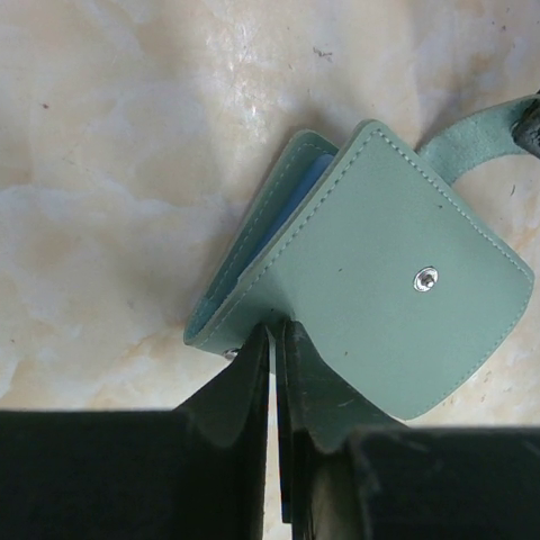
Nudging the plain metal snap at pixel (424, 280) so it sits nearer the image's vertical centre line means moving it which way, right or left?
Answer: left
Swiping the plain metal snap away from the gripper: right or left, from the camera's view?
Answer: right
